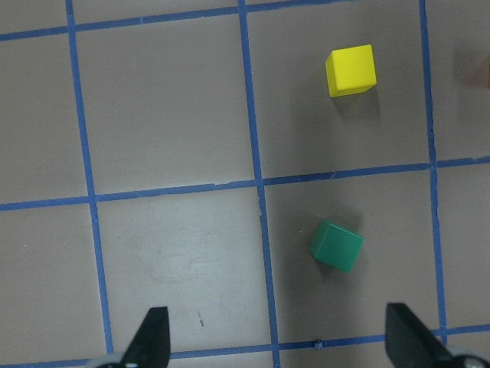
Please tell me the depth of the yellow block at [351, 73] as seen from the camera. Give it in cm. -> roughly 44.5 cm
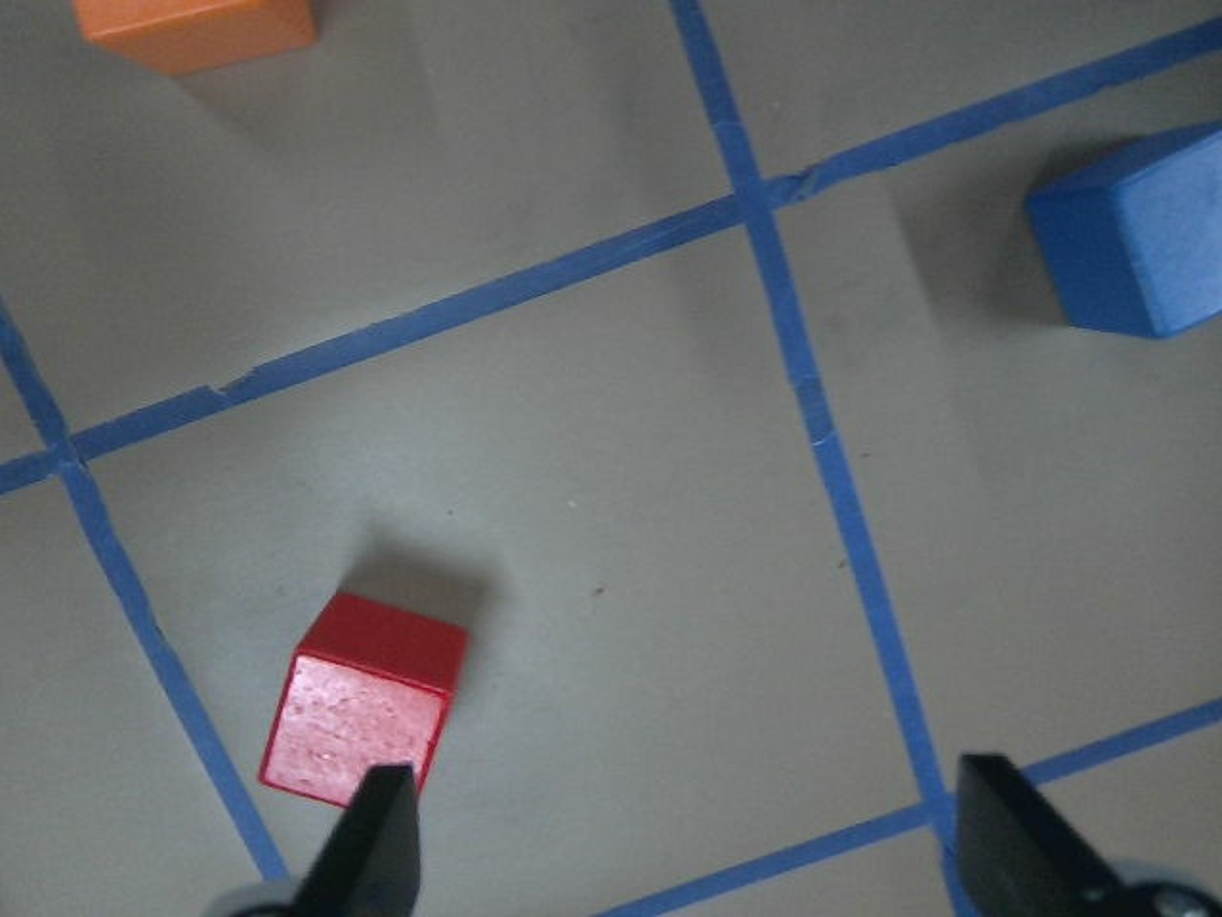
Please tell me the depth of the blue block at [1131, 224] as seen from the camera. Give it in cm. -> roughly 25.0 cm
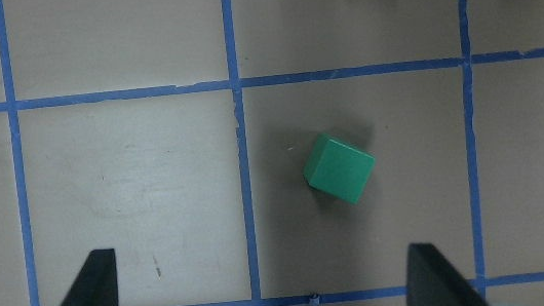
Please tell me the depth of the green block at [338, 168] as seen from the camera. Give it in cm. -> roughly 46.0 cm
